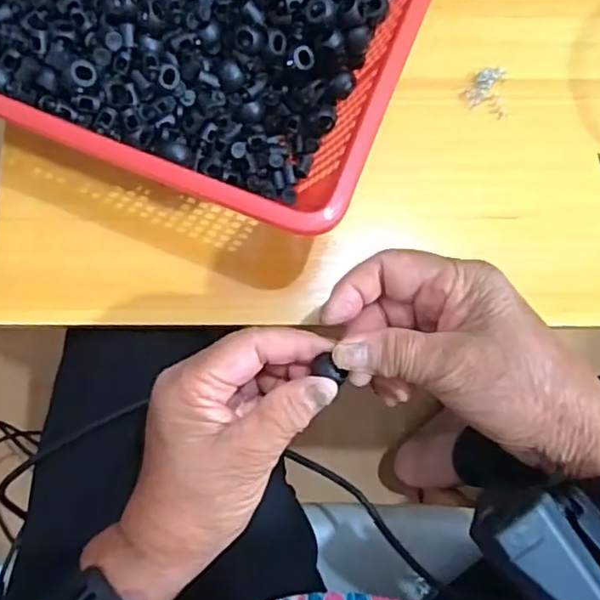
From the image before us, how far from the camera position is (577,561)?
257mm

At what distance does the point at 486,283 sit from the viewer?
0.907ft

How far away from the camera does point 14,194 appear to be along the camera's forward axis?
1.172ft

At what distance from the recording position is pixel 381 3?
34.7 cm

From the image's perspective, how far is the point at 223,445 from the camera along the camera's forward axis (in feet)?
0.907

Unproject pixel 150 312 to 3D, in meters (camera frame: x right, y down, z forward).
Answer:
(-0.093, 0.006, 0.357)

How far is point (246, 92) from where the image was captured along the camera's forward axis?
0.346 metres

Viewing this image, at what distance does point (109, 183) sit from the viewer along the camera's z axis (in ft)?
1.199

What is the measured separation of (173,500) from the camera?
0.270 meters

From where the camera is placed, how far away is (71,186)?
36.3cm
